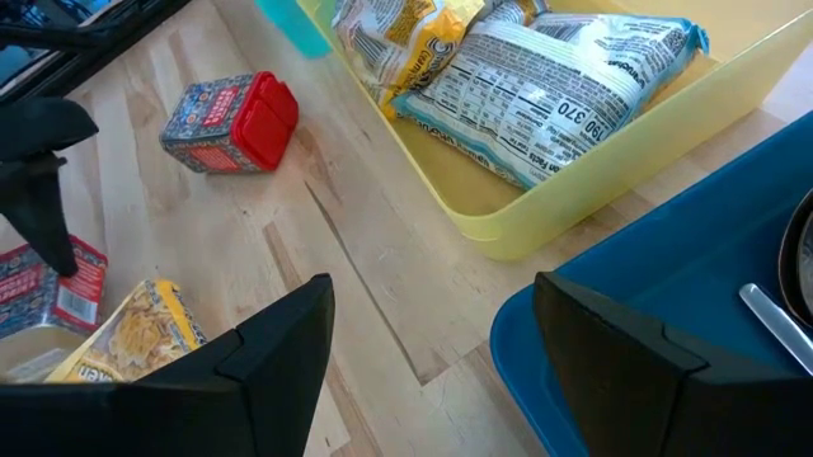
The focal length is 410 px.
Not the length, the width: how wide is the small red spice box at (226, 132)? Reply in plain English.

The small red spice box at (226, 132) has a width of 9.7 cm.

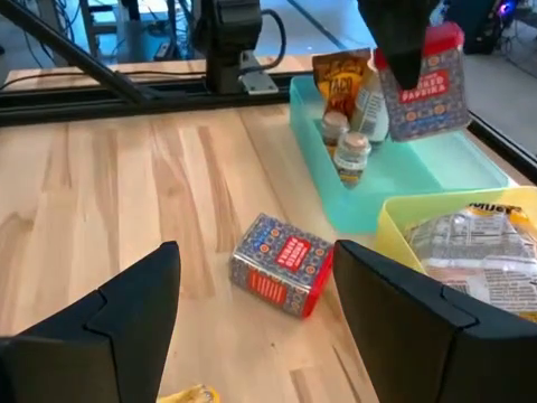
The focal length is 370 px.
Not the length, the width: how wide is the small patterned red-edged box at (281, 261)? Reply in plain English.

The small patterned red-edged box at (281, 261) has a width of 8.1 cm.

